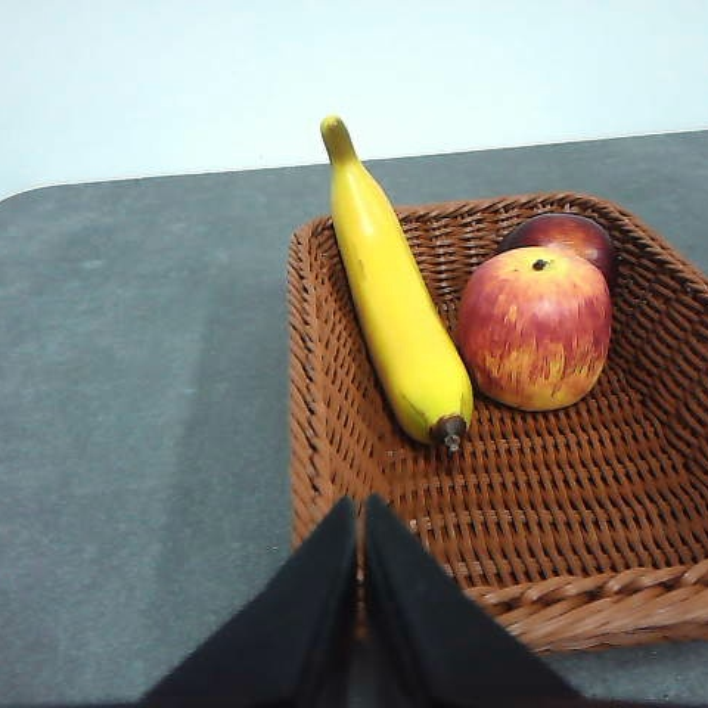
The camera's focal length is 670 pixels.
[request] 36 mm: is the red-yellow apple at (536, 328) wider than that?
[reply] yes
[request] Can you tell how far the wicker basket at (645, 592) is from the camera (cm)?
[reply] 18.0 cm
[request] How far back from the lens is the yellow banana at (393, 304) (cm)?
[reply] 32.3 cm
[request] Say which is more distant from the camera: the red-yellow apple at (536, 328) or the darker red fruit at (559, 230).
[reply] the darker red fruit
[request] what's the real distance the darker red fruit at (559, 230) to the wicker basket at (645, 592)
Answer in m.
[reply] 0.210 m
